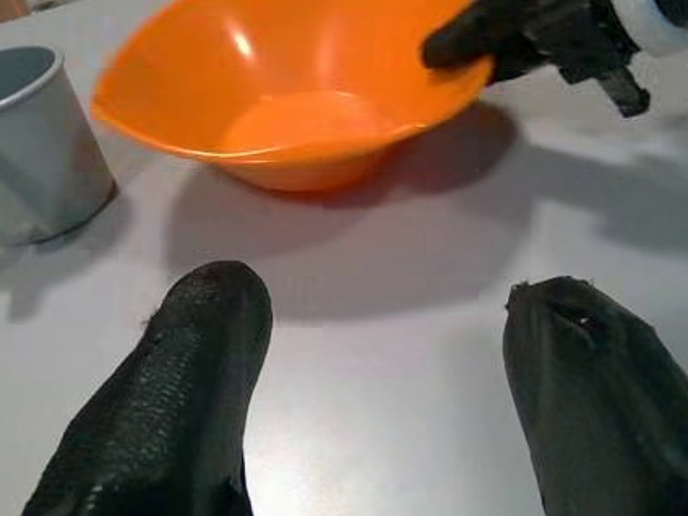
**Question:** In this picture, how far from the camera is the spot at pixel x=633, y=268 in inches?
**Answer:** About 10.5 inches

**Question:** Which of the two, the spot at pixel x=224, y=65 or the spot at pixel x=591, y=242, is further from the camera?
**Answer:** The spot at pixel x=224, y=65

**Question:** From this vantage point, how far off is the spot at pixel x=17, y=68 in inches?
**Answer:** About 13.5 inches

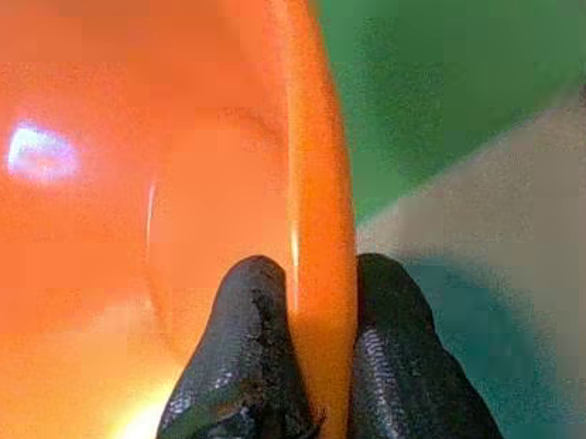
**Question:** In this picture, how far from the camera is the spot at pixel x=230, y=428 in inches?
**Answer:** About 2.4 inches

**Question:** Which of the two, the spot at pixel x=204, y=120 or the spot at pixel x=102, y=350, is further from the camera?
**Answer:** The spot at pixel x=102, y=350

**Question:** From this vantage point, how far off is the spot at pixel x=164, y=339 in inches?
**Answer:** About 7.7 inches

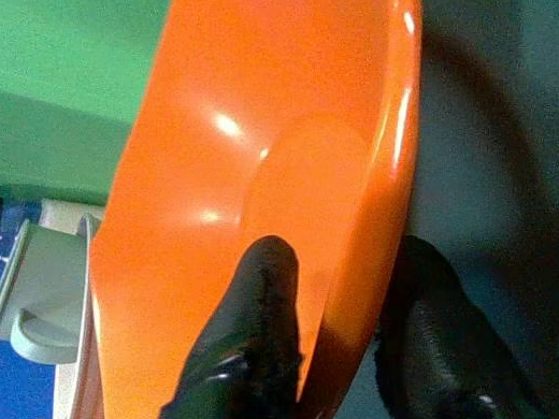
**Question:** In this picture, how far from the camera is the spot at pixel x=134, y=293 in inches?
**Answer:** About 8.3 inches

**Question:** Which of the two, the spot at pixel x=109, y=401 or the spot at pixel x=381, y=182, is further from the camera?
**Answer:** The spot at pixel x=109, y=401

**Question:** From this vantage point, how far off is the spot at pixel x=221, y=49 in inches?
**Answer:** About 7.2 inches

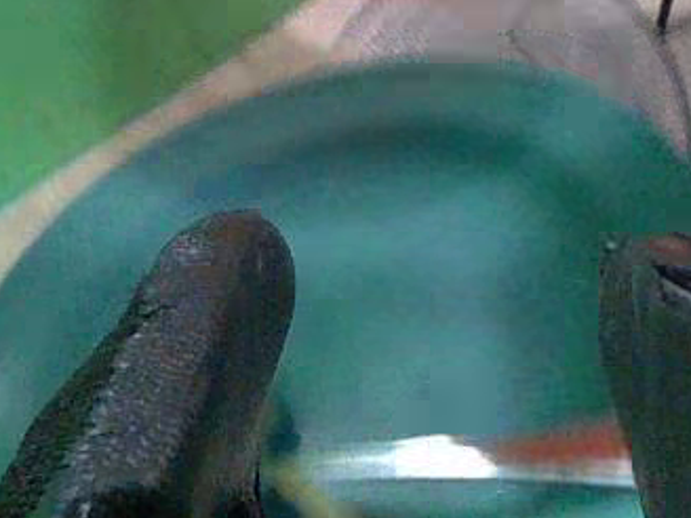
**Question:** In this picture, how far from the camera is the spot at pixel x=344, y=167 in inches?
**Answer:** About 11.6 inches

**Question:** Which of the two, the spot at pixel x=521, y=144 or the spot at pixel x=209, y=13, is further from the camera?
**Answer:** The spot at pixel x=209, y=13

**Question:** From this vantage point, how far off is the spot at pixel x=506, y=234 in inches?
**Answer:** About 10.3 inches

